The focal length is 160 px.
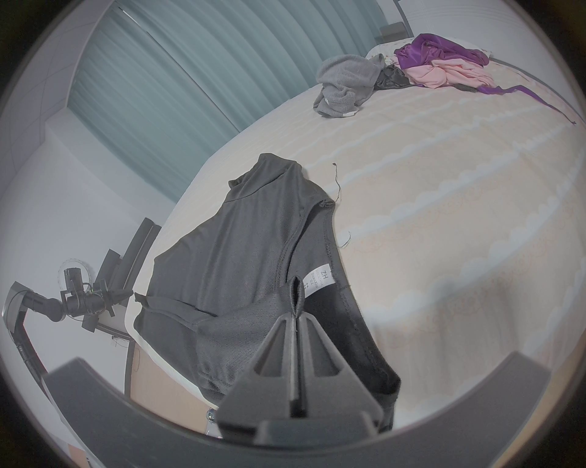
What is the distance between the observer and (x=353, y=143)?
0.223 metres

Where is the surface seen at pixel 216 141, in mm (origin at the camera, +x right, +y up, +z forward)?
(-820, 1004, 1456)

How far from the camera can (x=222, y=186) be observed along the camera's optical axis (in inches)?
17.71

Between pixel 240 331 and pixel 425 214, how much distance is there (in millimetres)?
199

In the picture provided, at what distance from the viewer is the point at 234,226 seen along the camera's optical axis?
26.5 cm

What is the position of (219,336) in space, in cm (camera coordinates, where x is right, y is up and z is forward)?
(-7.5, -10.5, 13.6)

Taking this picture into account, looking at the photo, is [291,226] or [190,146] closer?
[291,226]

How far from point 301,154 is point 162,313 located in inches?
16.45

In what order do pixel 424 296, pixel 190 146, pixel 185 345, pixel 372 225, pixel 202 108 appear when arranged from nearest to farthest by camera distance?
pixel 424 296 → pixel 372 225 → pixel 185 345 → pixel 202 108 → pixel 190 146

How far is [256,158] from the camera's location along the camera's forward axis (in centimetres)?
42.3

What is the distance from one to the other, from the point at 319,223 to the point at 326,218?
0.010 m

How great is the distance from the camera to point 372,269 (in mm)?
120

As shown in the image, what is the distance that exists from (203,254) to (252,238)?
0.133 m

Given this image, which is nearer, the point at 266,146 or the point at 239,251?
the point at 239,251

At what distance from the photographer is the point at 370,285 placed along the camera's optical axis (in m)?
0.115

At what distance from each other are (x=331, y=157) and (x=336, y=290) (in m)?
0.201

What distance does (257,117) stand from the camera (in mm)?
1284

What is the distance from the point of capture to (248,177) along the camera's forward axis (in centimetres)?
34.2

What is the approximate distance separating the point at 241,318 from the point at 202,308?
10.6 cm

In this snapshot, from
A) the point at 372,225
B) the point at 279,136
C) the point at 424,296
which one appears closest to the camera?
the point at 424,296

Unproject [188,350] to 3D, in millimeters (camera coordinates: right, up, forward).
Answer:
(-143, -159, 161)

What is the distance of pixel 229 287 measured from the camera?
19.2 cm

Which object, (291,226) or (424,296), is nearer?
(424,296)
